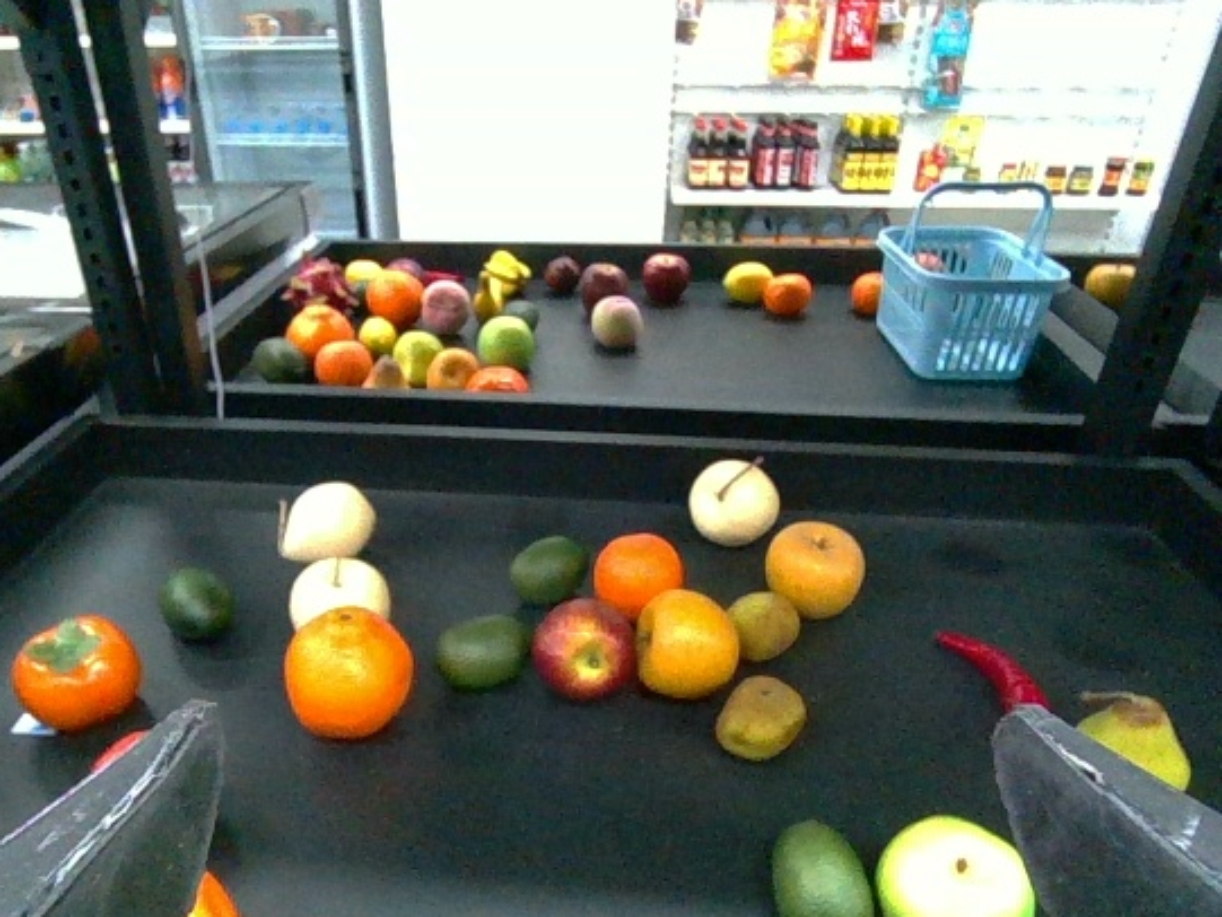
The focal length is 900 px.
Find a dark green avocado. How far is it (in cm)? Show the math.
Pixel: (821, 888)
Opposite edges: (775, 908), (865, 878)
Apparent size = √((865 − 775)² + (908 − 878)²) = 95 px
True size ≈ 5.6 cm
Depth = focal length × true size ÷ apparent size = 900 × 5.6 ÷ 95 = 53.1 cm
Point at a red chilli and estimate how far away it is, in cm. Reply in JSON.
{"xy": [990, 669], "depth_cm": 72.9}
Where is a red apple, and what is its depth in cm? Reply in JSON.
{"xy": [586, 649], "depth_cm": 70.3}
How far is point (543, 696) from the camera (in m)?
0.729
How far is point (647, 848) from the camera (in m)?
0.602
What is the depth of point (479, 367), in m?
1.353
